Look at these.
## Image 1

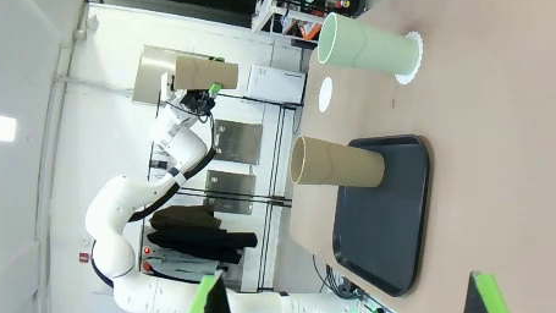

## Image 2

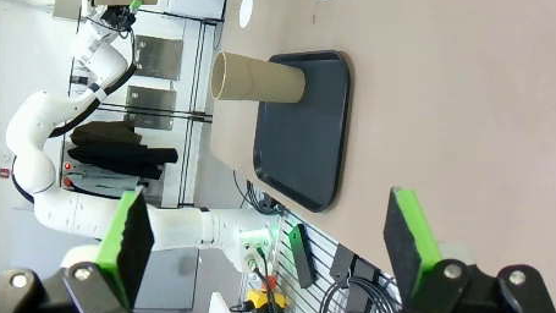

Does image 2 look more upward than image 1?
No.

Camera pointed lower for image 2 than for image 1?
Yes.

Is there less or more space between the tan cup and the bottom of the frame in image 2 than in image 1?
More.

